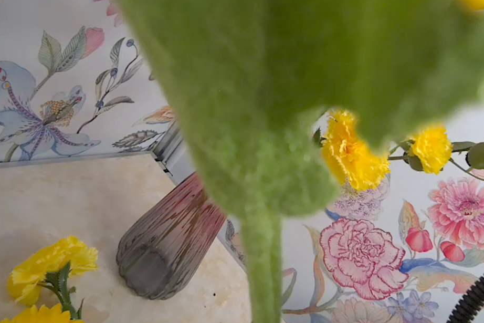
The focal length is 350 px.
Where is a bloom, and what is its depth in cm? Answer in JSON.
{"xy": [363, 256], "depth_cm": 65.0}
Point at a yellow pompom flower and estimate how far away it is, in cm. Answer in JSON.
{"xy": [72, 251], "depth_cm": 35.8}
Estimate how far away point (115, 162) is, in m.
0.600
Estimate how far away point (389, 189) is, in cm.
62.9
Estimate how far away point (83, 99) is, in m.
0.495
